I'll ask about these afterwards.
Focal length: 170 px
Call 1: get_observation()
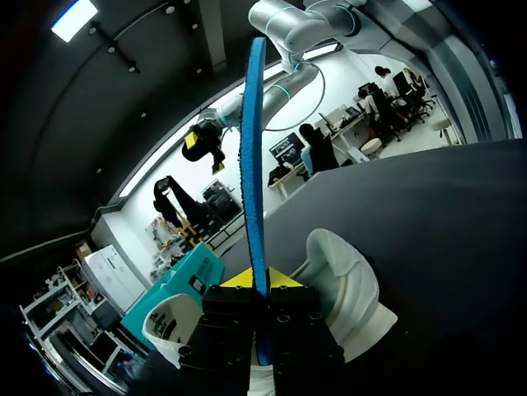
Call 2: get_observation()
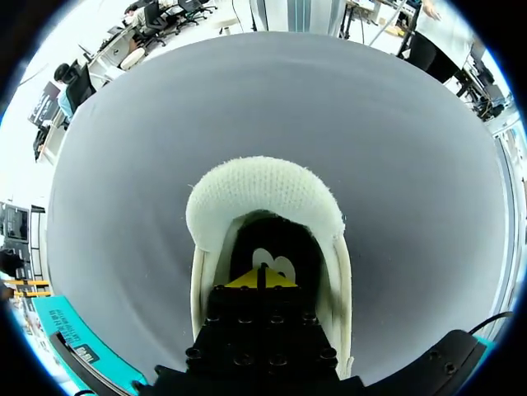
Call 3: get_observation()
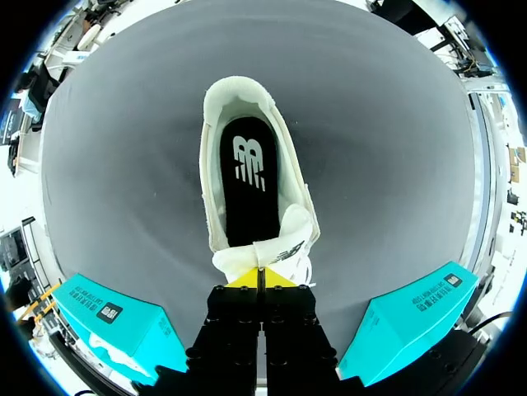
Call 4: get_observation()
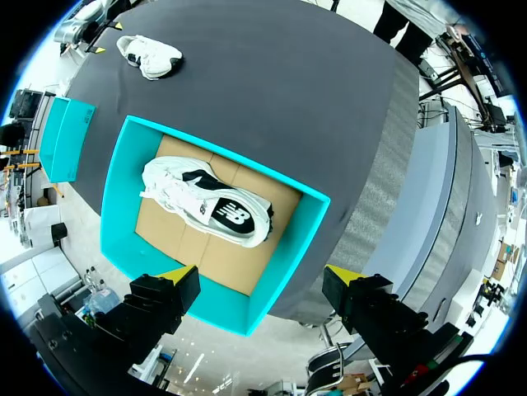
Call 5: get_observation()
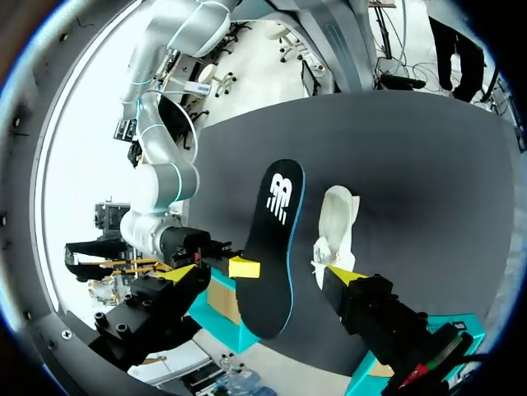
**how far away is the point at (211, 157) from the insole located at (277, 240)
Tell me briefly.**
Best guess: 0.7 meters.

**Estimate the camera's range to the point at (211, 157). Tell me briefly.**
Somewhere near 0.8 meters.

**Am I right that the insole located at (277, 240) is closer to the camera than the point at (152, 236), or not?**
Yes

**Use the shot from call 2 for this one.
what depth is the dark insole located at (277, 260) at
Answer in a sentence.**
The depth is 0.1 meters.

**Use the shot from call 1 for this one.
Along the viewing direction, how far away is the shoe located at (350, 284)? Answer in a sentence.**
It's about 0.1 meters away.

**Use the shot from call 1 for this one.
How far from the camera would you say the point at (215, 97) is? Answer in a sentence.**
The point at (215, 97) sits about 2.6 meters away.

